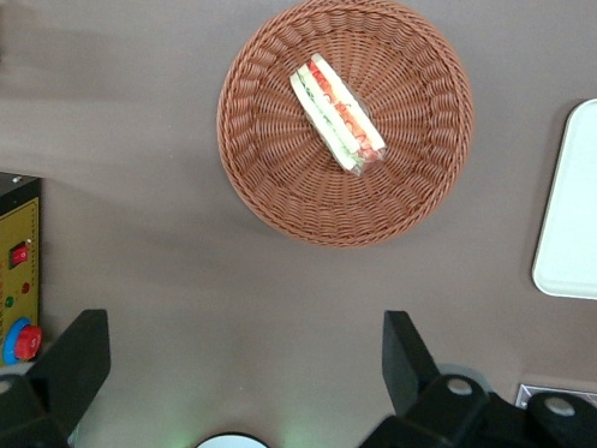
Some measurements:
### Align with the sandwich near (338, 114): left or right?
right

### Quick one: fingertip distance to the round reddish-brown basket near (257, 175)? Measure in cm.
42.0 centimetres

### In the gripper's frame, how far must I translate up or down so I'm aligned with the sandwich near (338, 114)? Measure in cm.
up: 5.3 centimetres

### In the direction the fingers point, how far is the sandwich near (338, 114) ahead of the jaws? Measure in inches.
13.5 inches

